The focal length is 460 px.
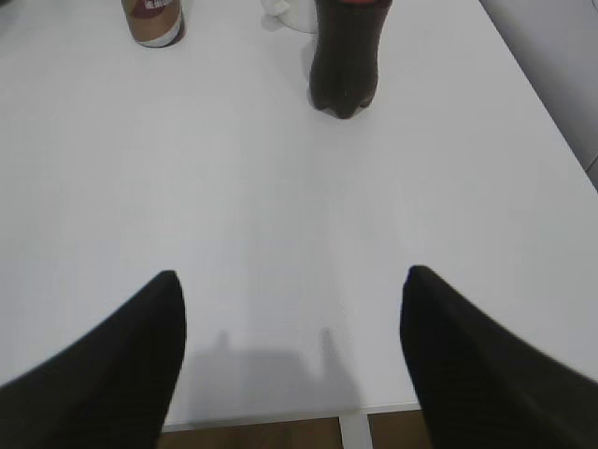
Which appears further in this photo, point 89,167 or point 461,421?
point 89,167

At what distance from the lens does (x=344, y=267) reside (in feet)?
1.034

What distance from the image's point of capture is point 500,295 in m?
0.307

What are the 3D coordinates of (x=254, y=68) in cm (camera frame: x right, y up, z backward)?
(-4.4, 13.3, -43.9)

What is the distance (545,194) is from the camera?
358 mm

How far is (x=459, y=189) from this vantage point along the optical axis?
14.08 inches

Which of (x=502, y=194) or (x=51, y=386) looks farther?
(x=502, y=194)

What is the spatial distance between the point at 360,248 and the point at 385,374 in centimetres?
8.7

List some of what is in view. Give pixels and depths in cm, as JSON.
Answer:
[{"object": "dark cola bottle", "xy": [348, 58], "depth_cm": 35.6}]

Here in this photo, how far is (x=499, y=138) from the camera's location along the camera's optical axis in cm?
39.1

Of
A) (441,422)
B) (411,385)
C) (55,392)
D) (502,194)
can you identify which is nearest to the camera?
(55,392)

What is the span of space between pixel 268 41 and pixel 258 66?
0.141 ft

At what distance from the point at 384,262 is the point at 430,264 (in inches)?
1.25

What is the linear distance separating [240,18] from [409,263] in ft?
1.079

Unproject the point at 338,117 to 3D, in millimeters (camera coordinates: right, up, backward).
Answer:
(33, 79, -401)

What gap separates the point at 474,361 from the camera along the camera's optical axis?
0.078 m

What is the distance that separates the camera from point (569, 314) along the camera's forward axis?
11.82 inches

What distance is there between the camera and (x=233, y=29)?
0.480 meters
